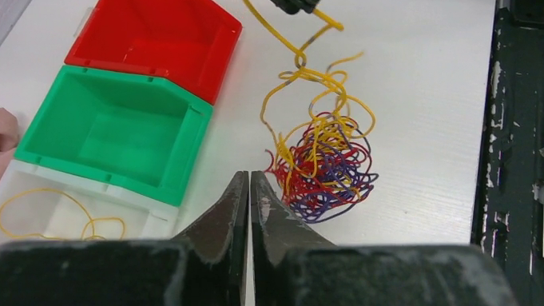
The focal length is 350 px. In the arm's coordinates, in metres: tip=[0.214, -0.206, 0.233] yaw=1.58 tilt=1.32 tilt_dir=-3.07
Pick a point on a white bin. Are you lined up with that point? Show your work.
White bin: pixel (45, 213)
Where the gripper would land if lowered vertically: (303, 243)
Gap right in the image: about -0.297 m
Gap up in the image: about 0.041 m
Image right, in the arm's axes = (cos(yaw), sin(yaw)) = (cos(1.58), sin(1.58)) = (-0.009, 1.000)
Image up, in the arm's axes = (-sin(yaw), cos(yaw)) = (-1.000, -0.009)
Move = gap right * image right + gap up * image up = -0.297 * (-0.009, 1.000) + 0.041 * (-1.000, -0.009) = (-0.038, -0.297) m
Target = tip + move = (0.214, -0.206) + (-0.038, -0.297) = (0.176, -0.503) m
Distance to move = sqrt((-0.038)^2 + (-0.297)^2) = 0.299 m
Lined up (within 0.02 m)? 0.299 >= 0.02, so no
